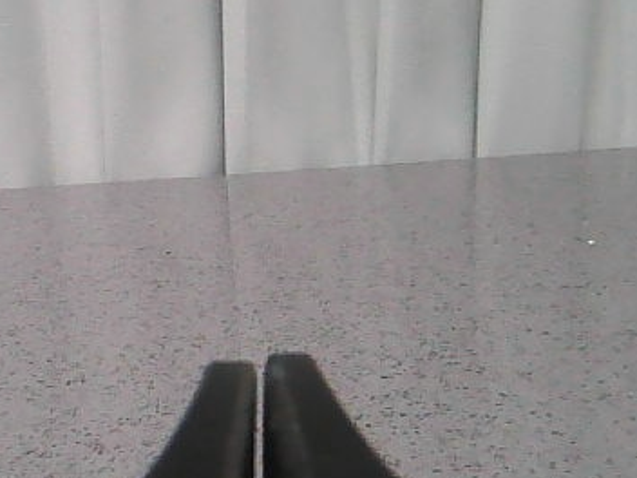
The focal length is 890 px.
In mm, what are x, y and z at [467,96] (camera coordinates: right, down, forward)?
(135, -130, 823)

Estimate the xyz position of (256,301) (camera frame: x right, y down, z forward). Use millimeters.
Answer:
(-36, 36, 524)

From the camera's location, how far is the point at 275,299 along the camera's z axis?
526 mm

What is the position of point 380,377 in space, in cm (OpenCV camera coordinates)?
(2.9, 6.6, 43.6)

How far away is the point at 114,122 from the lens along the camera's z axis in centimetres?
76.9

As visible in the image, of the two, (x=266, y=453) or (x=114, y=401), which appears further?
(x=114, y=401)

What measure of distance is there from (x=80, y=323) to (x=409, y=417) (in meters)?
0.20

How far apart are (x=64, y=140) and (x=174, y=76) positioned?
11.3 centimetres

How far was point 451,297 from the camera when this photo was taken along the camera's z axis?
0.53 m

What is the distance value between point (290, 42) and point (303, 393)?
69.5 centimetres

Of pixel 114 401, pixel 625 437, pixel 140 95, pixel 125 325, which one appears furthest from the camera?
pixel 140 95

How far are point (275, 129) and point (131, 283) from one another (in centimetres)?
28.1

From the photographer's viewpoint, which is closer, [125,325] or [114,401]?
[114,401]

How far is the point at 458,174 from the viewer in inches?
30.64

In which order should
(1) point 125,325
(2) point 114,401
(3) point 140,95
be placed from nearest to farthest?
1. (2) point 114,401
2. (1) point 125,325
3. (3) point 140,95

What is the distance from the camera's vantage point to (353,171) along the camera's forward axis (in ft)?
2.60

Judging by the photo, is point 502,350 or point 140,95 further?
point 140,95

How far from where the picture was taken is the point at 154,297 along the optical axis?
20.94 inches

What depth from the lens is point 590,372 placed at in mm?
440

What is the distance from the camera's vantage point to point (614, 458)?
1.215 feet

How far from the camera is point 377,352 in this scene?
45.9cm

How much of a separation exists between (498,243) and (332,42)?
0.27 m

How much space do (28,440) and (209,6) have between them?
0.47m
